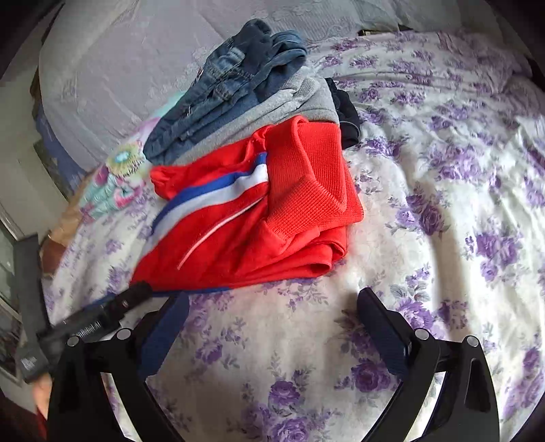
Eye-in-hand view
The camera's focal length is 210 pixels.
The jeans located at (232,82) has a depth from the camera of 18 centimetres.
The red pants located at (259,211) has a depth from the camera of 14 centimetres.
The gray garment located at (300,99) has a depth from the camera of 19 centimetres.
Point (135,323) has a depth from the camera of 16 centimetres.
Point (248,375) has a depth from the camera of 10 centimetres.
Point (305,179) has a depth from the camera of 11 centimetres.
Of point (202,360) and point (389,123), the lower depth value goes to point (202,360).
